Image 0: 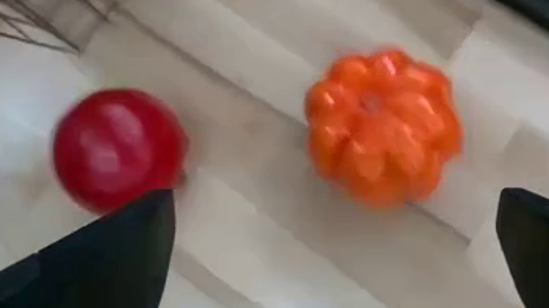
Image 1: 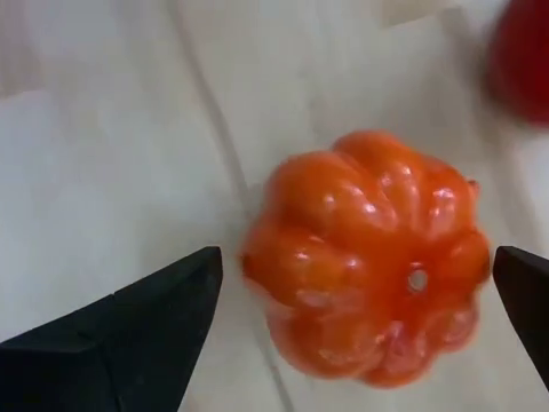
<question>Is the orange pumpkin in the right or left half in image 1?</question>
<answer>Right</answer>
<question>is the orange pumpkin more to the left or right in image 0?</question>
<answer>Right</answer>
